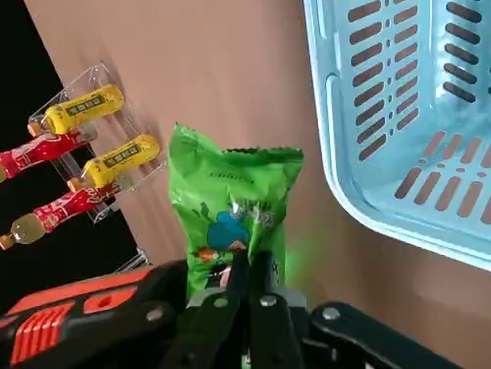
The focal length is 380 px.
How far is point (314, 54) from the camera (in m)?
0.31
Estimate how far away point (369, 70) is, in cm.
35.1
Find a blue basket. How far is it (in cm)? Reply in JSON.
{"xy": [448, 2], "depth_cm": 39.3}
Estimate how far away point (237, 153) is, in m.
0.15
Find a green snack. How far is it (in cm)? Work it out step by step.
Pixel: (228, 194)
Edge pixels: (175, 209), (281, 225)
Apparent size = √((281 − 175)² + (225 − 209)²) = 107 px
True size ≈ 4.3 cm
Depth = focal length × true size ÷ apparent size = 380 × 4.3 ÷ 107 = 15.3 cm
